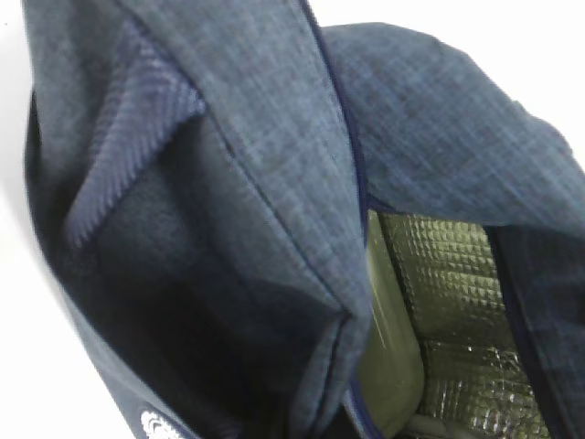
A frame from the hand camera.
The distance between the lens and the surface at 28,398 is 23.5 centimetres.
Of the two, the surface at 3,170 and the surface at 564,39, the farther is the surface at 564,39.
Between the surface at 17,337 and the surface at 569,131, the one closer to the camera is the surface at 17,337.
In this image, the depth of the surface at 12,258 is roughly 24.3 centimetres.
The segment joining the surface at 28,398 and the surface at 17,337 has a length of 3.2 centimetres.
The distance from the camera to the surface at 17,169 is 24.7 centimetres.
